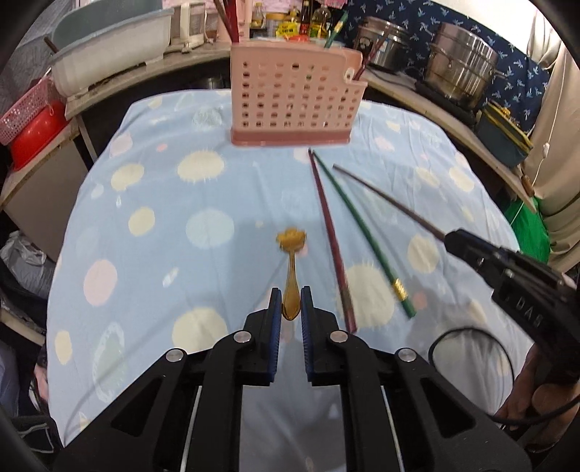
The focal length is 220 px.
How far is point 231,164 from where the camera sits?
0.866 ft

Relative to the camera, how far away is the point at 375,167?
297 millimetres

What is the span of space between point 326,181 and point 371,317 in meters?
0.166

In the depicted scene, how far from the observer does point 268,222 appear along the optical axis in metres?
0.221

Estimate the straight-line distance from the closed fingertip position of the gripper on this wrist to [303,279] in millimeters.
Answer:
62

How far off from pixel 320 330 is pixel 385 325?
121 mm

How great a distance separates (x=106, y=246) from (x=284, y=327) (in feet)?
0.649

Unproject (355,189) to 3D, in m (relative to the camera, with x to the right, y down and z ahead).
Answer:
(0.081, -0.057, 0.266)

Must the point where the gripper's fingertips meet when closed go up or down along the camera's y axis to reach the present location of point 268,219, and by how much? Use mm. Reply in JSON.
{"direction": "up", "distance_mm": 52}

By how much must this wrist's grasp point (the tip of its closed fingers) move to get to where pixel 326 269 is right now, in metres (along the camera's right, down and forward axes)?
(0.032, -0.004, 0.070)

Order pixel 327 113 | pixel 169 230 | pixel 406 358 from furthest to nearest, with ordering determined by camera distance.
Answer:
pixel 327 113
pixel 169 230
pixel 406 358

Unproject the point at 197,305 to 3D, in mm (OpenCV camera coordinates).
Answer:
(-77, 57, 165)

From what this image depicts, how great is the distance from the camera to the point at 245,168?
10.33 inches

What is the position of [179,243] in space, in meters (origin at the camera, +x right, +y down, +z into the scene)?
(-0.105, 0.007, 0.194)

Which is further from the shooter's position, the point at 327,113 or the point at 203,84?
the point at 203,84

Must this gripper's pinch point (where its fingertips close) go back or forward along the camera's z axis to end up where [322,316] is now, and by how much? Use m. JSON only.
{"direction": "back", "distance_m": 0.035}

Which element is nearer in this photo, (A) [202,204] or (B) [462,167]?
(A) [202,204]

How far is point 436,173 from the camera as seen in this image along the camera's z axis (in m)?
0.322

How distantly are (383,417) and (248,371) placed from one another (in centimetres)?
4.6

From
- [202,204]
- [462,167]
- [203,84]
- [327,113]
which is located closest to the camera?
[202,204]

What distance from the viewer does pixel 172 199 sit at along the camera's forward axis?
0.221m

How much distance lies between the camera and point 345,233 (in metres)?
0.226

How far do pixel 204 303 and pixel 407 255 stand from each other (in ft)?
0.685

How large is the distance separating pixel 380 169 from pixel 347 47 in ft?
4.170

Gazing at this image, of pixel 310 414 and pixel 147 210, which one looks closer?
pixel 310 414

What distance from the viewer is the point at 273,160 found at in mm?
278

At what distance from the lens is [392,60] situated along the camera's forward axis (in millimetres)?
691
